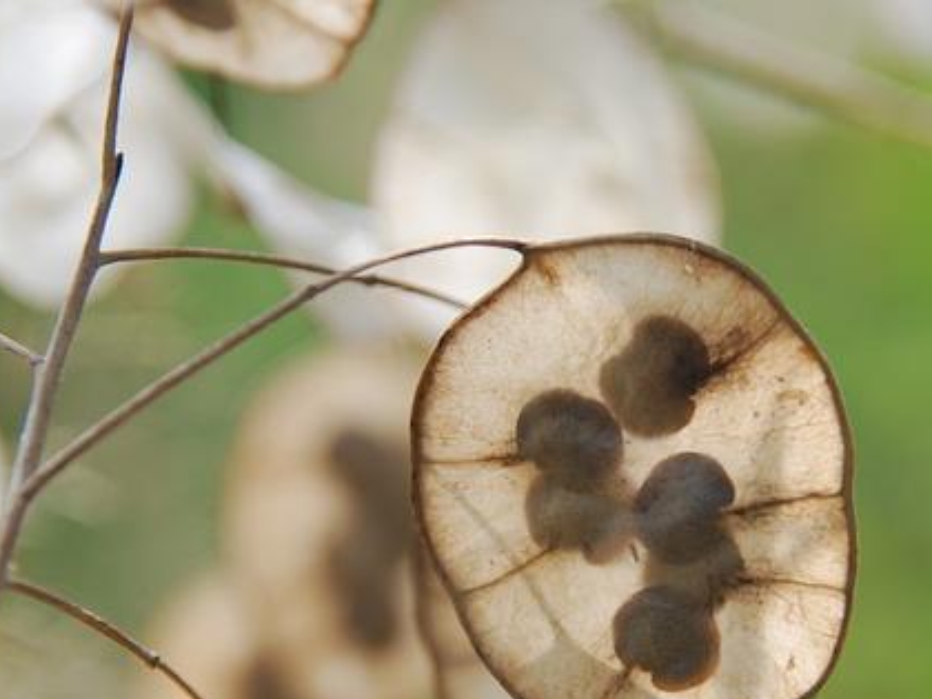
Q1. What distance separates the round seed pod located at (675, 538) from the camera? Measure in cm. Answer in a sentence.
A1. Relative to the camera, the round seed pod located at (675, 538) sits at a depth of 19.3 cm.

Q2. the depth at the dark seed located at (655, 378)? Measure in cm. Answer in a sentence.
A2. The dark seed located at (655, 378) has a depth from the camera of 19.3 cm.

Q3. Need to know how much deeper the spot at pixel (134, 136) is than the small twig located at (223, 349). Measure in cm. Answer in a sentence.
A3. Taking the small twig located at (223, 349) as the reference, the spot at pixel (134, 136) is farther away by 7.7 cm.

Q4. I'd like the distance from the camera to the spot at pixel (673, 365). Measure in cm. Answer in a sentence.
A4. From the viewpoint of this photo, the spot at pixel (673, 365) is 19.2 cm away.

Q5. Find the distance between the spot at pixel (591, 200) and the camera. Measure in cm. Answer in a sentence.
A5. The distance between the lens and the spot at pixel (591, 200) is 25.2 cm.

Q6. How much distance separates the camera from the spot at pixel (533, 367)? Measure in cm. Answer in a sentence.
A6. Looking through the camera, the spot at pixel (533, 367) is about 19.0 cm away.

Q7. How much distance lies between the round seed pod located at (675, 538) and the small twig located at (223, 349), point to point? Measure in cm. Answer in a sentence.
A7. The round seed pod located at (675, 538) and the small twig located at (223, 349) sit about 3.4 cm from each other.

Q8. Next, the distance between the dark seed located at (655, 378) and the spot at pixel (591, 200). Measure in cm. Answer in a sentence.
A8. The actual distance between the dark seed located at (655, 378) and the spot at pixel (591, 200) is close to 6.3 cm.

